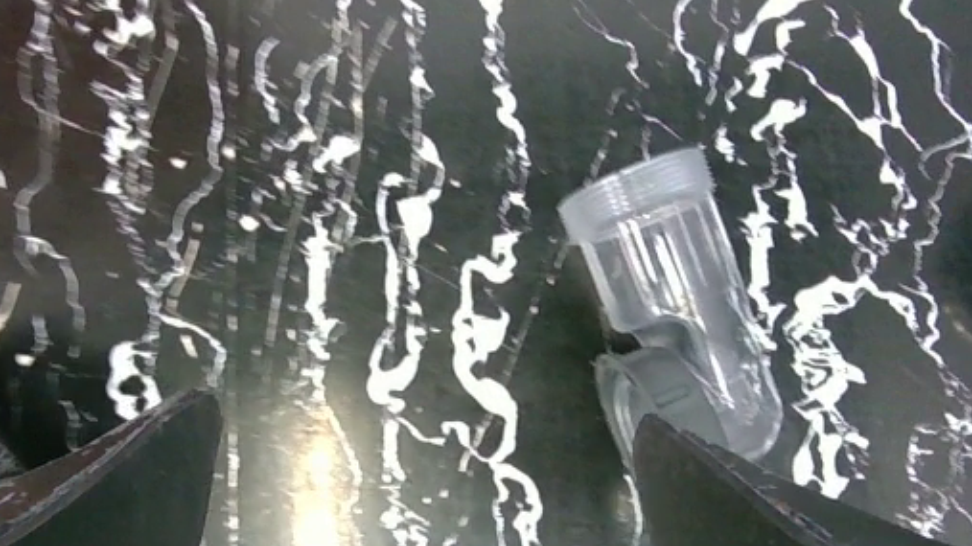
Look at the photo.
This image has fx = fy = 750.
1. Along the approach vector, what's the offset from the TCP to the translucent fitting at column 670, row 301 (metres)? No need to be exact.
0.10
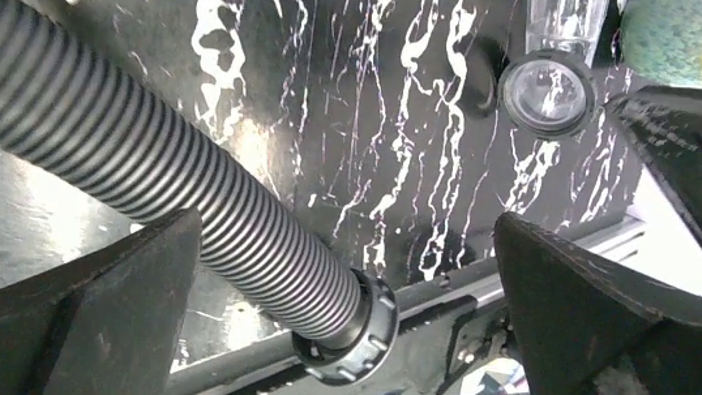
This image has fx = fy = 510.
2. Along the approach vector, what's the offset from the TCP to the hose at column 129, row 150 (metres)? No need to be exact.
0.04
